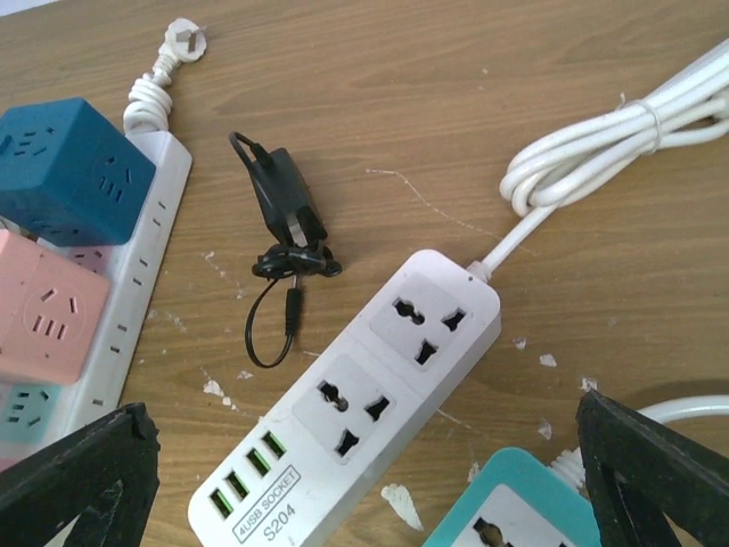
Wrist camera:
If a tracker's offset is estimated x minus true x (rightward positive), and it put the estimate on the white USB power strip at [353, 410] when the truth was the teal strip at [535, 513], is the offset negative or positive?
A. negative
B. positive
A. negative
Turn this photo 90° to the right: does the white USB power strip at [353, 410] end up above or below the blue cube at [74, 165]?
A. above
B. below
B. below
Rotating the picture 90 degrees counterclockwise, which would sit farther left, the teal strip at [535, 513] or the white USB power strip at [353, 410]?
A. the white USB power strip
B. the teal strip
A. the white USB power strip
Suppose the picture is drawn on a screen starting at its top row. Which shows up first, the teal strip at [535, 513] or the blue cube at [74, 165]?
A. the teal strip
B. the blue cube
B. the blue cube
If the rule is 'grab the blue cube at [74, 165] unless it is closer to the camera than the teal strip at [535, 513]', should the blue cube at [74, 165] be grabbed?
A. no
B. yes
B. yes
